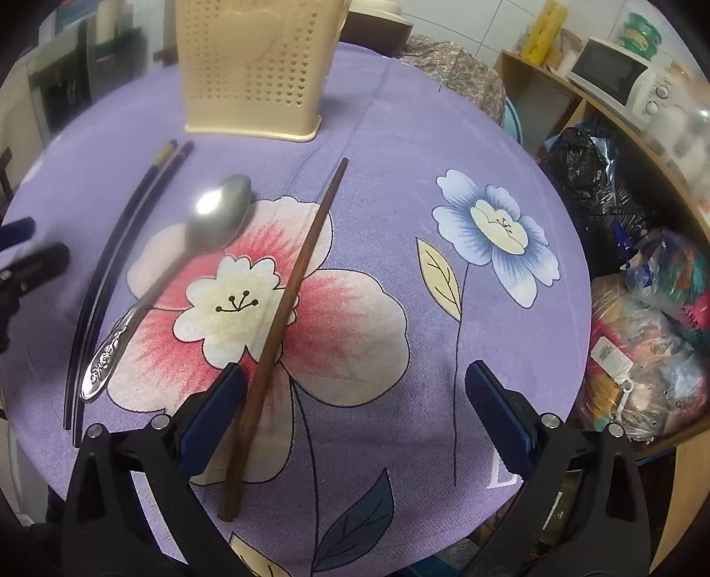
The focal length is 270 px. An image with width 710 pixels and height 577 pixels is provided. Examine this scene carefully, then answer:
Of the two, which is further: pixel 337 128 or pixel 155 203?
pixel 337 128

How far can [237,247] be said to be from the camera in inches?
5.76

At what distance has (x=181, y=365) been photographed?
0.107m

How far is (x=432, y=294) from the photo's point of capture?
0.527 ft

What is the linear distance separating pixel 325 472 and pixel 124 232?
0.187 metres

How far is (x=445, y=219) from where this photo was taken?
199 millimetres

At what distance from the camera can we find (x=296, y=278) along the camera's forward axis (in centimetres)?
14.5

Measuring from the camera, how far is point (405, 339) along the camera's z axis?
14.1cm

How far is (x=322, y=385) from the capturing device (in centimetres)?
12.0

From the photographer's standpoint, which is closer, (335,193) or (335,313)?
(335,313)

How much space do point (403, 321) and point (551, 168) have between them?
26.43 inches

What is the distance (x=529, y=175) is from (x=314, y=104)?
29.3cm

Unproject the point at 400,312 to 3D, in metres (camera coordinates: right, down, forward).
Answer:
(0.025, 0.014, 0.149)

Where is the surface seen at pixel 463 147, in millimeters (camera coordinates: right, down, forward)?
(130, -169, 282)

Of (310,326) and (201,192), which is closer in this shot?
(310,326)

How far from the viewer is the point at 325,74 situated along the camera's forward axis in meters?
0.169

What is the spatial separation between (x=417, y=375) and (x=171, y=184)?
210 mm
